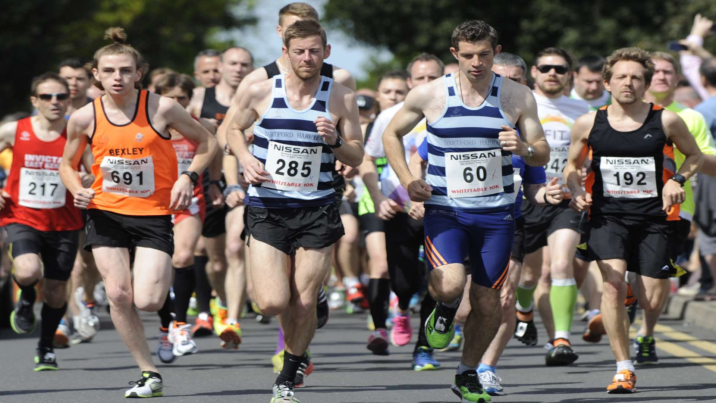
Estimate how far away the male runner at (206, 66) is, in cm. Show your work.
Opposite edges: (206, 49), (206, 87)
Physical span ≈ 38.8 cm
Apparent span = 87 - 49 = 38 px
Focal length ≈ 2560 px
Distance = focal length * physical span / apparent span = 2560 * 38.8 / 38 = 2613.9 cm
